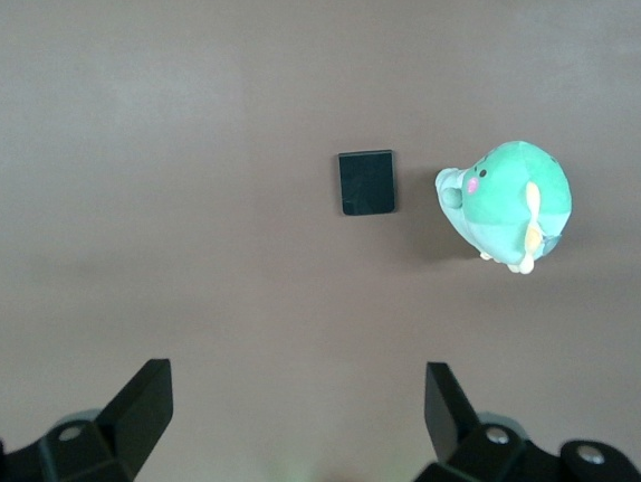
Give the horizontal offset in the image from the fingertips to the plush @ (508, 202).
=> About 18.0 cm right, I think.
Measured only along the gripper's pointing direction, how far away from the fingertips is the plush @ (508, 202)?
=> About 24.5 cm.
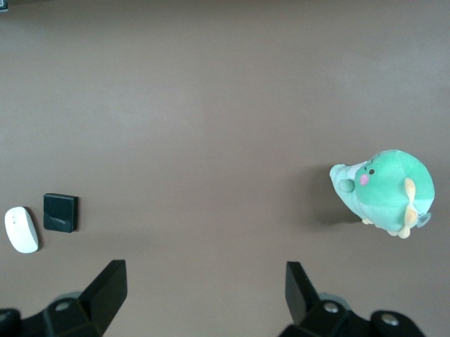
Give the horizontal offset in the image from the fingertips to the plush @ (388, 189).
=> About 24.1 cm right, I think.
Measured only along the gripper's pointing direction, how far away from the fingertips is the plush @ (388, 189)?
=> About 21.8 cm.
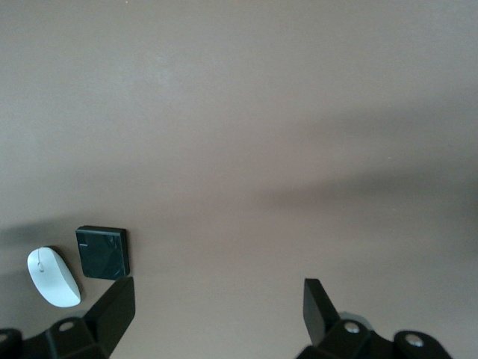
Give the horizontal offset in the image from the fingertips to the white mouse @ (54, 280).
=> About 28.8 cm left, I think.
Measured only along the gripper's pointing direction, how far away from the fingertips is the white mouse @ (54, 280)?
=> About 28.7 cm.
